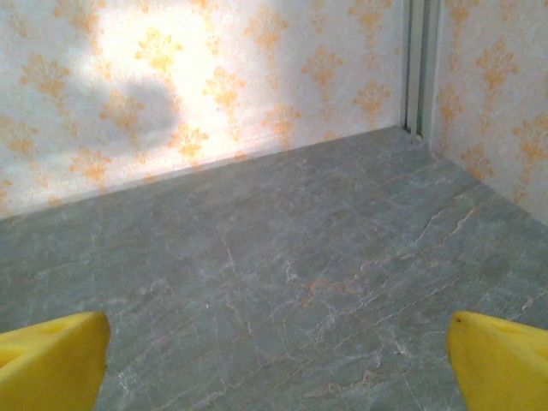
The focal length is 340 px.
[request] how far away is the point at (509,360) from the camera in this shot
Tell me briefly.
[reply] Somewhere near 7.0 cm.
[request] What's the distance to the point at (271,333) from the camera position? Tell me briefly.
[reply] 24.1 cm or so.
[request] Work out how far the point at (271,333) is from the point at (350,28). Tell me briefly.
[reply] Close to 40.3 cm.
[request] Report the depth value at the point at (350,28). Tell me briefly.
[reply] That's 44.9 cm.
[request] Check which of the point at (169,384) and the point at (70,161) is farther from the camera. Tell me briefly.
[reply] It's the point at (70,161).
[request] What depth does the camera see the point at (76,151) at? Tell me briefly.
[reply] Close to 46.3 cm.
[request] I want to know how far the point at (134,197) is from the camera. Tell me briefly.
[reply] 45.0 cm, roughly.
